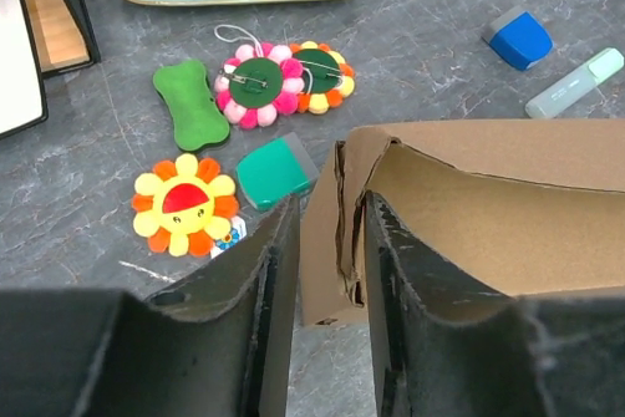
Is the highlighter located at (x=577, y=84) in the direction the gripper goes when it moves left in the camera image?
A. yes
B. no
B. no

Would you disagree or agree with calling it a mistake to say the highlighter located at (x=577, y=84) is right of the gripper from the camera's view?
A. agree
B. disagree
B. disagree

